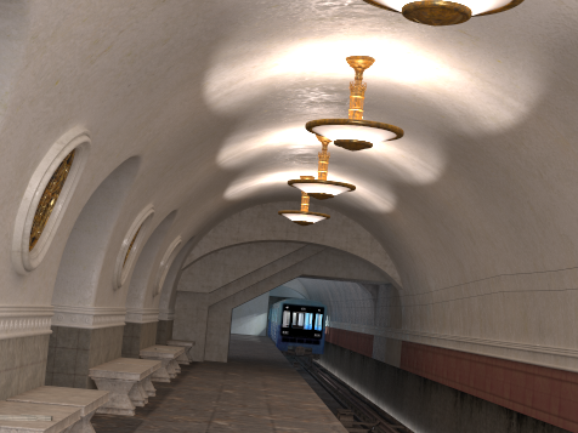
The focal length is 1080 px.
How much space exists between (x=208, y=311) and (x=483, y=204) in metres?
13.5

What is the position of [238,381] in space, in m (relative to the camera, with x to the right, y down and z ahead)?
(-0.96, 3.13, 20.39)

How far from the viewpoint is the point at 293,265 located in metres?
27.3

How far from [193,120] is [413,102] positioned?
102 inches

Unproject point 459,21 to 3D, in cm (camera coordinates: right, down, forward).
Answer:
(98, -113, 623)

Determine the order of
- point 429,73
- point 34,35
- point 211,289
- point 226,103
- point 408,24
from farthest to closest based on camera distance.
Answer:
point 211,289
point 226,103
point 429,73
point 408,24
point 34,35

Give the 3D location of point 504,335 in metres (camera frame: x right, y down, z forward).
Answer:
(3.15, 1.74, 15.77)

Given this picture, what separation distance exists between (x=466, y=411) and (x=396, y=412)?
27.2 feet

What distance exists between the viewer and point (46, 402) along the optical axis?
8.26m

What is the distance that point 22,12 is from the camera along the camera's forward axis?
571 centimetres

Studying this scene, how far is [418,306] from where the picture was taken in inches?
928

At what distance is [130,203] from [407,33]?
4.34m

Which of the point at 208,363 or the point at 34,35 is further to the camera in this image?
the point at 208,363

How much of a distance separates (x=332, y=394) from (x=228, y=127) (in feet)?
74.8

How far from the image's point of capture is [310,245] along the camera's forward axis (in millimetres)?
26938

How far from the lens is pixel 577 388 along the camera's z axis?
40.0ft

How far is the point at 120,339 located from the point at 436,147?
5.32m

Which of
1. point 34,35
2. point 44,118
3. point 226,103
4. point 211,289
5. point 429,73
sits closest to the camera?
point 34,35

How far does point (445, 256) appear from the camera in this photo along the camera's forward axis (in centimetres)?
1913

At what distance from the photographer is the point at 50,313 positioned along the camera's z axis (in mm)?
9694

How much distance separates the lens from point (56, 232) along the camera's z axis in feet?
28.8

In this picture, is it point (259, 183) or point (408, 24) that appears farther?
point (259, 183)

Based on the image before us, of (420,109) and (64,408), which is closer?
(64,408)
